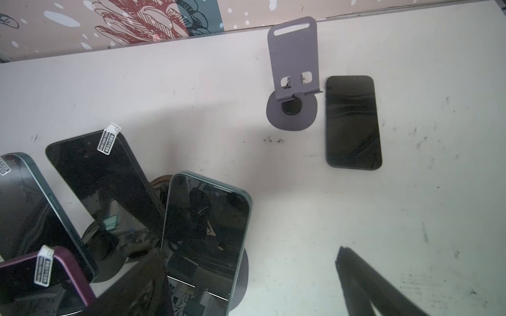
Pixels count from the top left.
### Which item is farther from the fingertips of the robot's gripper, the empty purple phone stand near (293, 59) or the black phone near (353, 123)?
The black phone.

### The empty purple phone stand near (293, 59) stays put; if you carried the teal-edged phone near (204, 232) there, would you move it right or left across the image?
Right.

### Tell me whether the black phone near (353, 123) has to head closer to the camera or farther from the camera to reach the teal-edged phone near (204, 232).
Closer.

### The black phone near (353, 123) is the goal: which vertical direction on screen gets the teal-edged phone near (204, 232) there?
Up.

